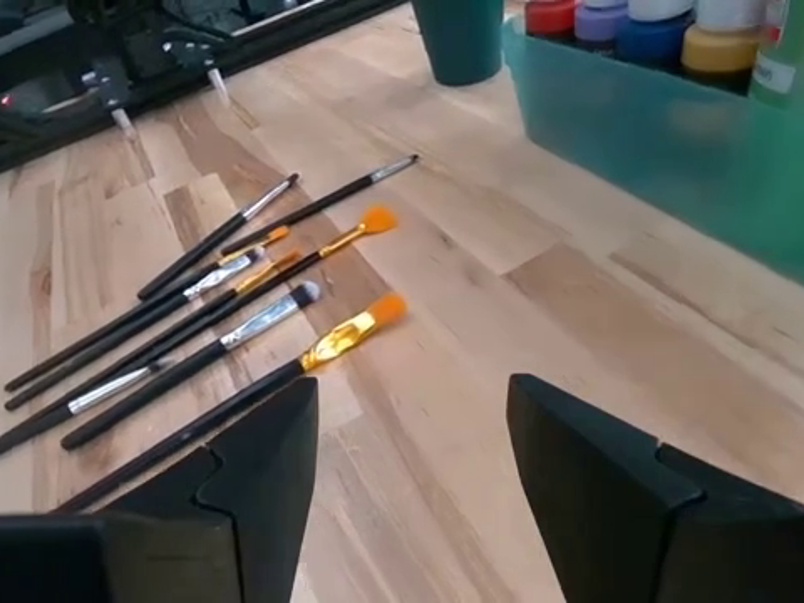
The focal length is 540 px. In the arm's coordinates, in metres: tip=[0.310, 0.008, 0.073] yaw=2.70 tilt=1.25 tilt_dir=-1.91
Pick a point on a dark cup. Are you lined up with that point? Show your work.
Dark cup: at (451, 27)
Going straight down, the gripper lands at: (491, 572)
Offset right in the image ~ 0.040 m (measured parallel to the ground, though from here the point appears left of the landing spot)
Offset up in the image ~ 0.361 m
Image right, in the arm's axes = (cos(yaw), sin(yaw)) = (cos(2.70), sin(2.70)) = (-0.904, 0.427)
Image up, in the arm's axes = (-sin(yaw), cos(yaw)) = (-0.427, -0.904)
Move = offset right * image right + offset up * image up = 0.040 * (-0.904, 0.427) + 0.361 * (-0.427, -0.904) = (-0.190, -0.309) m
Goal = tip + move = (0.310, 0.008) + (-0.190, -0.309) = (0.120, -0.301) m
Length of the move = sqrt((-0.190)**2 + (-0.309)**2) = 0.363 m
Lined up (within 0.02 m)? 0.363 >= 0.02, so no
